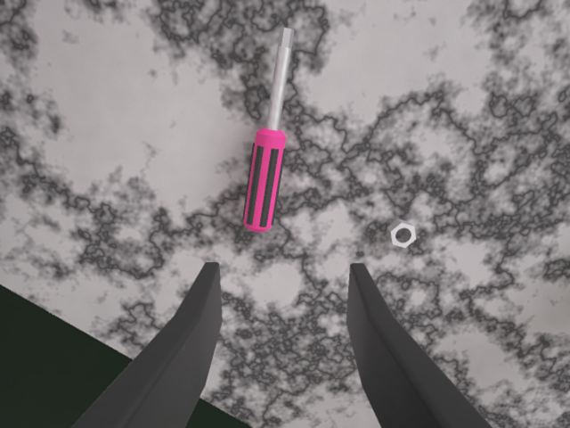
the point at (531, 370) further than 75 centimeters from cam
Answer in JSON. -> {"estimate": false}
Tell me how far it is between the point at (298, 180) and the screwdriver at (269, 149). (in centimeters) Answer in JSON. -> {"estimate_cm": 3.6}
Need the farther of the screwdriver at (269, 149) and the nut at (406, 237) from the camera. Answer in JSON. -> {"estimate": "nut"}
Which one is closer up, the point at (361, 51) or the point at (297, 411)? Answer in JSON. -> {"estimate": "point at (361, 51)"}
The point at (198, 14): less than 16 centimeters from camera? Answer in JSON. -> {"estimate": false}
How far into the scene is the point at (413, 204), counting from the camera? (in centimeters) Answer in JSON. -> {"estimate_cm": 26.2}
